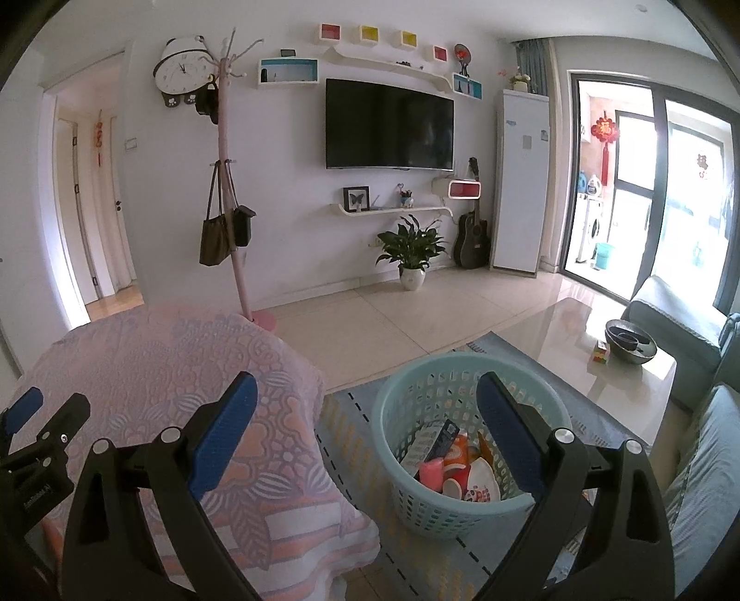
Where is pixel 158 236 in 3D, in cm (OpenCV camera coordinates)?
(-126.3, -38.4, 133.3)

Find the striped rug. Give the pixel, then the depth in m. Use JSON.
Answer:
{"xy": [352, 416], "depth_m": 0.616}

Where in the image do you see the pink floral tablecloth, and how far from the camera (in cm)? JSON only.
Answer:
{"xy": [153, 370], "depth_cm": 25.6}

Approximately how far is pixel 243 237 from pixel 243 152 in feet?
1.768

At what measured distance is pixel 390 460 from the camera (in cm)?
26.2

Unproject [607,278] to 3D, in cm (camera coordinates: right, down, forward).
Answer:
(257.9, -25.0, 228.9)

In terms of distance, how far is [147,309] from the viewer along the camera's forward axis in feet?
1.228

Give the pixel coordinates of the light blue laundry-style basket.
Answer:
(419, 502)

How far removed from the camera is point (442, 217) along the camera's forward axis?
88.16 inches

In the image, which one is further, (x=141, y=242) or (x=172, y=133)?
(x=141, y=242)

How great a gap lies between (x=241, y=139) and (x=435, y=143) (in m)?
1.385

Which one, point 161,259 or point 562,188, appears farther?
point 562,188

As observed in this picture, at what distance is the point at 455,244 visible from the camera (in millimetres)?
2421

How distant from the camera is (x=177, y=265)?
1458 millimetres

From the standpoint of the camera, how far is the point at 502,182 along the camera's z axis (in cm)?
210.0

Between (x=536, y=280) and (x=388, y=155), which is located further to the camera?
(x=536, y=280)

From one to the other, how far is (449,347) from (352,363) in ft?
1.733

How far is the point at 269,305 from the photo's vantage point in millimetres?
1876

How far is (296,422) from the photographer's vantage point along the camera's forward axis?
0.714 ft

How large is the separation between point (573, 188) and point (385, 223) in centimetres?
197.5
